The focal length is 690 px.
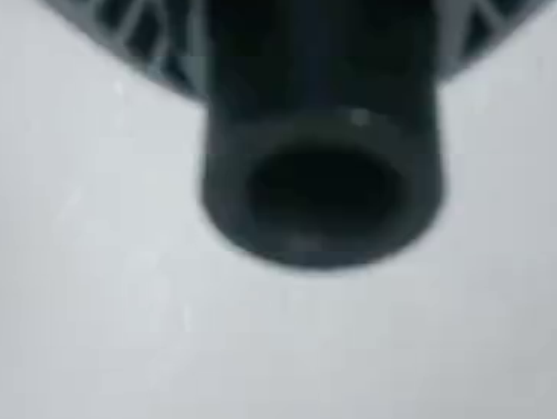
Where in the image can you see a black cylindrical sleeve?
(321,143)

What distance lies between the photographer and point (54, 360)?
28.7 cm

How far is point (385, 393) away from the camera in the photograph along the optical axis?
0.30 metres

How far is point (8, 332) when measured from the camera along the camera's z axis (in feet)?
0.94

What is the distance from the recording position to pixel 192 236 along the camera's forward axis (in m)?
0.29

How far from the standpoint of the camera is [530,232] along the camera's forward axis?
0.989 ft

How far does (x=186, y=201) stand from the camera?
0.29m
